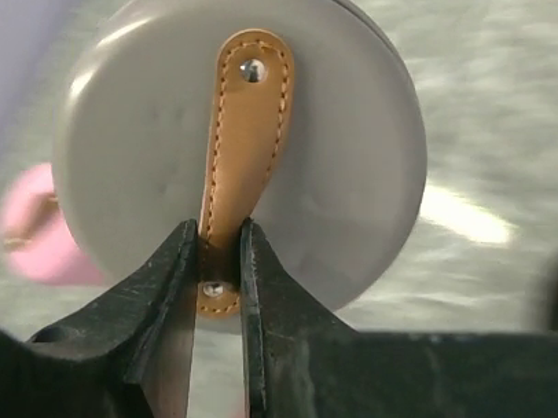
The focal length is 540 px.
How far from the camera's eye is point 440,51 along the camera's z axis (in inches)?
18.83

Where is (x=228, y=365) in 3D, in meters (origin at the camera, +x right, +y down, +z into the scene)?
(-0.049, 0.149, 0.529)

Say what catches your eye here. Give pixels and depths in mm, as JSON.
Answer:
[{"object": "round grey lid", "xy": [338, 157], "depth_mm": 143}]

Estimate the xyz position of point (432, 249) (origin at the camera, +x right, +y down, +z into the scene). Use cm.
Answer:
(12.5, 3.2, 45.7)

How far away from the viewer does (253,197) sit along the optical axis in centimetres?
13.9

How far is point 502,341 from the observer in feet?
0.115

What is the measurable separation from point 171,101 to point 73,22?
696 millimetres

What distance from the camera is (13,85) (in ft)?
2.484

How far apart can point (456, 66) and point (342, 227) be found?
368mm

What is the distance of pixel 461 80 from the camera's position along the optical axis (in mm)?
466

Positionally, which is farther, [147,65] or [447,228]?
[447,228]

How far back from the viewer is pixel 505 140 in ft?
1.454

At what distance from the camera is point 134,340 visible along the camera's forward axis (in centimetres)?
7.2

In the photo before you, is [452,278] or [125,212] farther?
[452,278]

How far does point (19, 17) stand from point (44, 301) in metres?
0.397

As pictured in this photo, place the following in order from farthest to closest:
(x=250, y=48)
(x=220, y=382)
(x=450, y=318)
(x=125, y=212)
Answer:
(x=220, y=382), (x=450, y=318), (x=125, y=212), (x=250, y=48)

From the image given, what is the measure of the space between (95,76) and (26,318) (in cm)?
63.5

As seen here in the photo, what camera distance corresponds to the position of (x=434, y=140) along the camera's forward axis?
46.9 centimetres
